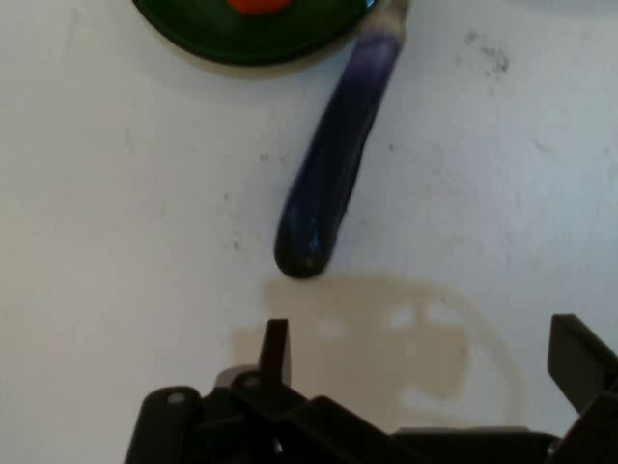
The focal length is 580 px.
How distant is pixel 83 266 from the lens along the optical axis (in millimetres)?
474

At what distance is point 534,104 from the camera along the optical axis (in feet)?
1.31

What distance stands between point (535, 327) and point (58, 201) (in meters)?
0.38

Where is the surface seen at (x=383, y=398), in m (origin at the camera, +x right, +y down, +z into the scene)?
(0.053, 0.121, 0.422)

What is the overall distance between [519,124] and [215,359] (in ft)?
0.92

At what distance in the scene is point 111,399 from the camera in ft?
1.54

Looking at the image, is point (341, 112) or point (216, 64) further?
point (216, 64)

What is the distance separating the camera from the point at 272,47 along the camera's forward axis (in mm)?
418

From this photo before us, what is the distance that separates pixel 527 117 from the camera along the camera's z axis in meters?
0.40

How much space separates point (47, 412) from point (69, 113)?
244 mm

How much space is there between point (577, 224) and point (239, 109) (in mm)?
253

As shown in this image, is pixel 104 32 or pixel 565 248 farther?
pixel 104 32

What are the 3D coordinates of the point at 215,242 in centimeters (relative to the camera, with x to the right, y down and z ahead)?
(-7.2, 0.8, 44.9)

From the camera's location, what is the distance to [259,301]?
442 millimetres

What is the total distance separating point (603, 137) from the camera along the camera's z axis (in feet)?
1.28

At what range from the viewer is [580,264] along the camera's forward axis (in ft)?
1.29

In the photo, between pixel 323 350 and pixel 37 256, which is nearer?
pixel 323 350

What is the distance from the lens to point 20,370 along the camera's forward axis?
19.17 inches

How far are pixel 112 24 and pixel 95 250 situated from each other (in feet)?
0.59

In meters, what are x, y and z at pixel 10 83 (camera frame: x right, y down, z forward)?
(-0.246, -0.122, 0.485)

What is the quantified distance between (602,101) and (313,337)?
255 mm
